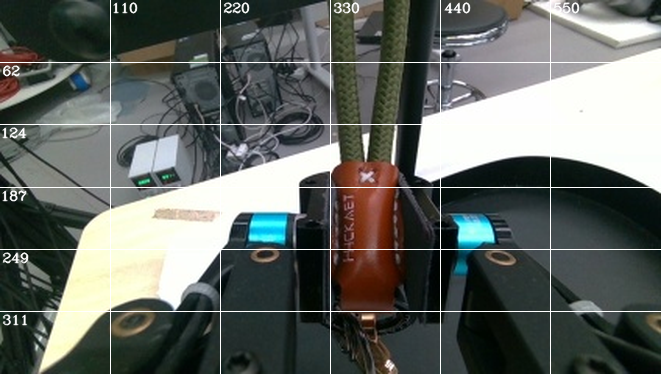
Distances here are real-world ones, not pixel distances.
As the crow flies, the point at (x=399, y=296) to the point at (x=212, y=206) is 0.267 m.
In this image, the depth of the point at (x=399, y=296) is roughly 0.087 m.
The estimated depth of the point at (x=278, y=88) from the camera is 1.530 m.
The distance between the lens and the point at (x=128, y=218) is 0.323 m.
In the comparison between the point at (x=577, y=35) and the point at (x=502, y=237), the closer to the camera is the point at (x=502, y=237).
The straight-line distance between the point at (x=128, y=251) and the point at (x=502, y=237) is 0.309 m.
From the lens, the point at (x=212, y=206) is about 0.320 m away.
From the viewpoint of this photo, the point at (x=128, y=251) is 0.295 m away.
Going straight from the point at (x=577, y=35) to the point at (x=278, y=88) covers 1.620 m.
